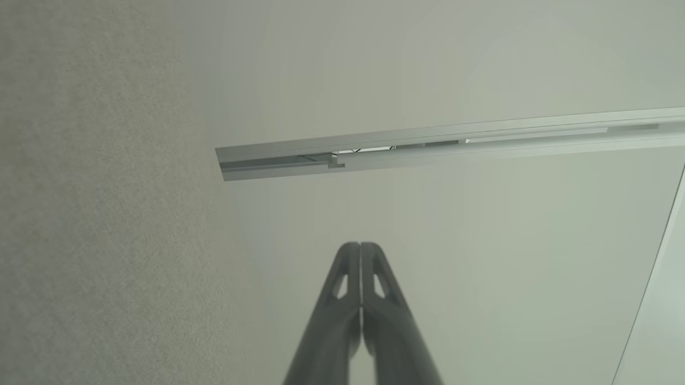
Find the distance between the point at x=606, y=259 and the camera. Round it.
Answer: 79 cm from the camera.
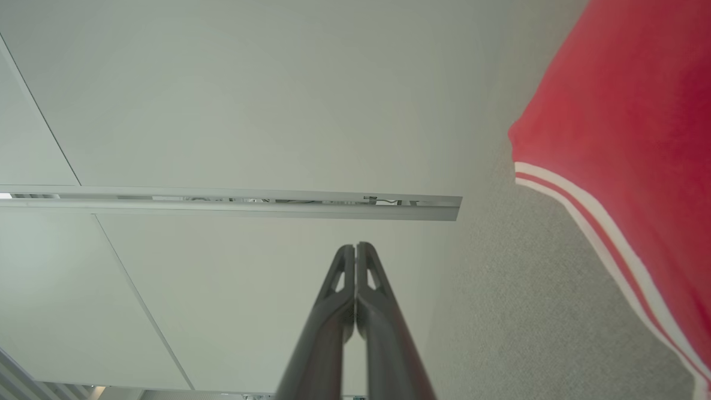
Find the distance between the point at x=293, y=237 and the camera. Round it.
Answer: 83 cm from the camera.
